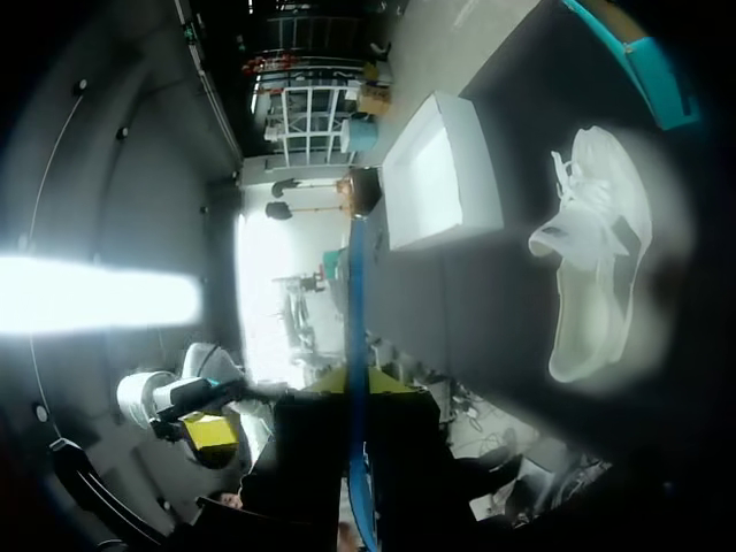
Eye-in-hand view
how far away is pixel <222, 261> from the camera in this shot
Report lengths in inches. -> 165.5 in
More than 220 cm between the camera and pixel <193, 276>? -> yes
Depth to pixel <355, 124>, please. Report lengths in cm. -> 314.7 cm
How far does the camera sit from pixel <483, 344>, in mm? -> 466 mm
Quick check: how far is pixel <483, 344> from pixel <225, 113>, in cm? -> 473.3 cm
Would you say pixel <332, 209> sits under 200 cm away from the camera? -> no
